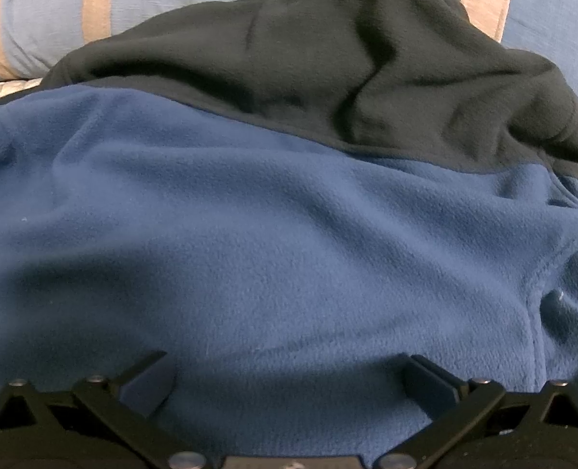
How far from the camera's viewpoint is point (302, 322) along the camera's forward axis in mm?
134

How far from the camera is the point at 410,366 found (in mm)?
113

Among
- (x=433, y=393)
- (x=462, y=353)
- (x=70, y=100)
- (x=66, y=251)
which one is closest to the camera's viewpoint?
(x=433, y=393)

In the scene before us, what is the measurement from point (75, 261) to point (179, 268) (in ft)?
0.18

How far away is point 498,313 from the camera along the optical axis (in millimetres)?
140

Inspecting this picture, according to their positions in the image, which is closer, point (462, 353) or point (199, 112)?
point (462, 353)

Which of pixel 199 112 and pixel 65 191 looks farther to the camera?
pixel 199 112

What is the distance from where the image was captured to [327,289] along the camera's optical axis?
0.473 feet

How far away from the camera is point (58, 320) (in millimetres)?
129

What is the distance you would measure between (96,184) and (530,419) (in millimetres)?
212

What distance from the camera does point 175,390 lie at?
119mm

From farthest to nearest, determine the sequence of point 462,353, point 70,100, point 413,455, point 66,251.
1. point 70,100
2. point 66,251
3. point 462,353
4. point 413,455

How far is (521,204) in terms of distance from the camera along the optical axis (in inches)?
6.14

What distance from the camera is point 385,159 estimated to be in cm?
21.2

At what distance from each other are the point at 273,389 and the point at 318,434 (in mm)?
23

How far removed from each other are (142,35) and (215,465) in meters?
0.30

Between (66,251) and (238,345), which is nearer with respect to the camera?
(238,345)

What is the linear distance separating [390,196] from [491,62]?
132 mm

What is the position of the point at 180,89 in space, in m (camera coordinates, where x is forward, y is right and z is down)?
(0.221, -0.073, -0.101)

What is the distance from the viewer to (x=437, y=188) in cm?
16.7

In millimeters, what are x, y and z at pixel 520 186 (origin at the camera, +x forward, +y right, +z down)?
(191, 147, -35)

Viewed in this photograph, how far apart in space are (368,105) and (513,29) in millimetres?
172

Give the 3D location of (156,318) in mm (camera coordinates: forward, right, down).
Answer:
(134, -54, 33)
